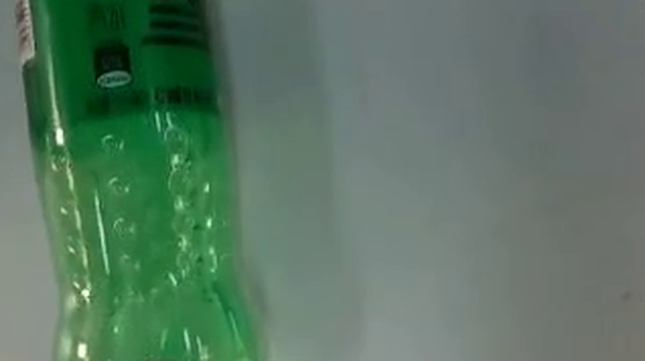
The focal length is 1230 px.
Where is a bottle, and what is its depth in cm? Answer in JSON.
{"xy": [114, 33], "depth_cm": 36.5}
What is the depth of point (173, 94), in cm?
36.7
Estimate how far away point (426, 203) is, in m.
0.401
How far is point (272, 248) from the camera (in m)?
0.406
